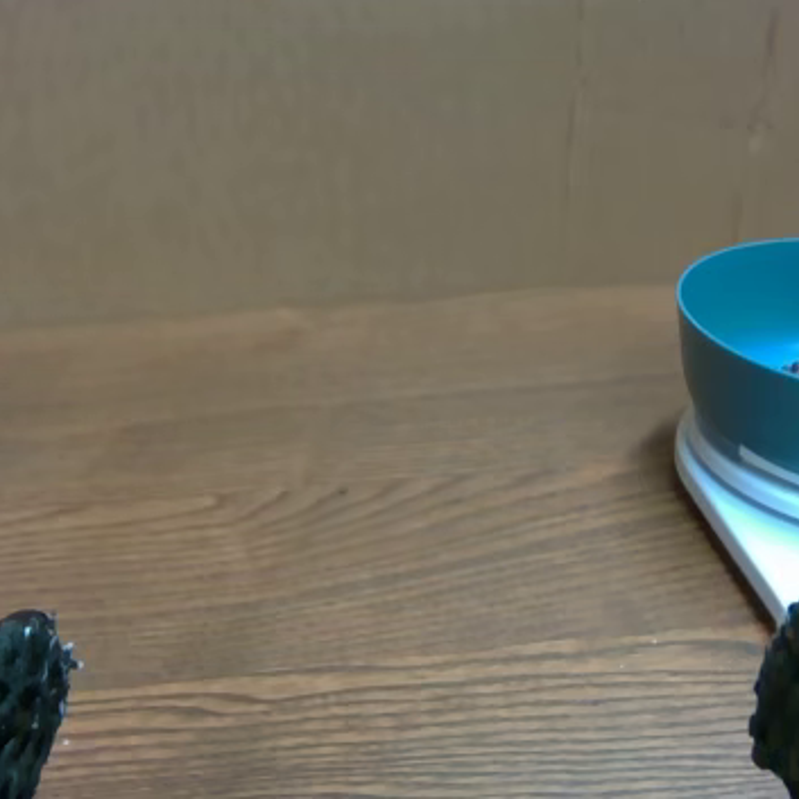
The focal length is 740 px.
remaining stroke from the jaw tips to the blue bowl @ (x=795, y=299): 31 centimeters
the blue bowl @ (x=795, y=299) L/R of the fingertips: right
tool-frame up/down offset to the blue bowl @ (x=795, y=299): down by 6 centimeters
